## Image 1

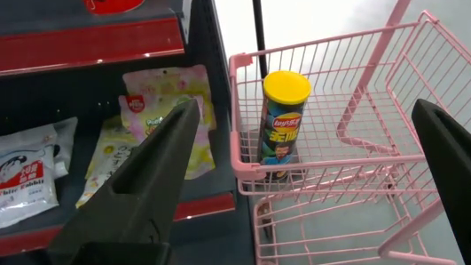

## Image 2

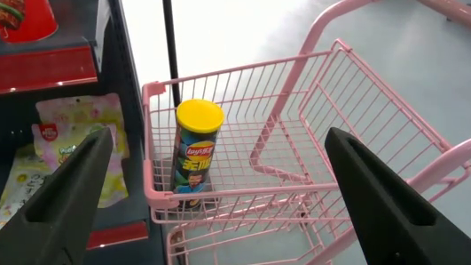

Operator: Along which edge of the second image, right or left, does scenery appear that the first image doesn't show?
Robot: Right
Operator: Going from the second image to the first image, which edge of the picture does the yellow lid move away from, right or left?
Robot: Left
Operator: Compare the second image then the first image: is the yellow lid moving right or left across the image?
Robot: Right
